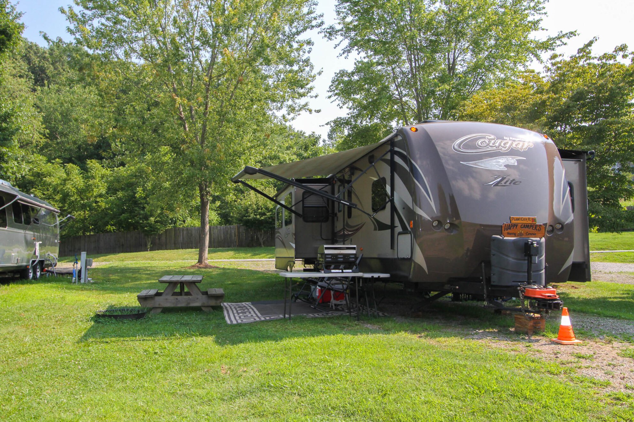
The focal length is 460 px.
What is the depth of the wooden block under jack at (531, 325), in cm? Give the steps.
Opposite edges: (514, 324), (545, 324)
True size ≈ 38.5 cm
Size in the image = 545 - 514 = 31 px
Distance from the camera = focal length × true size / size in the image = 460 × 38.5 / 31 = 571.3 cm
